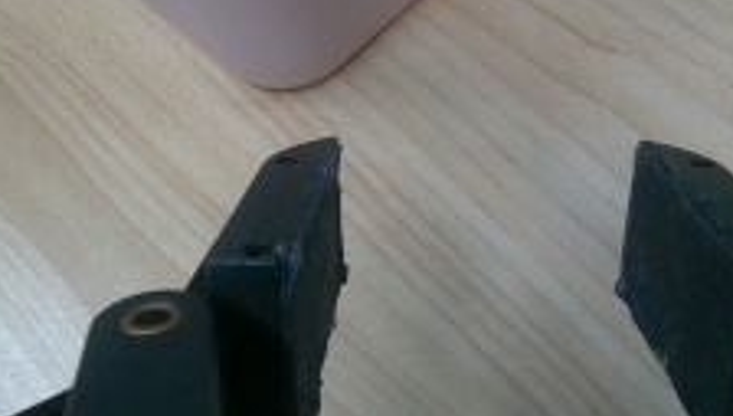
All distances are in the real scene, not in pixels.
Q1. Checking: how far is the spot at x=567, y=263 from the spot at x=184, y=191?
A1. 0.096 m

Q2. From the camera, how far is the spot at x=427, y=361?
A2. 0.158 m

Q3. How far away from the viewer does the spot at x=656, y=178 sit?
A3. 0.092 m

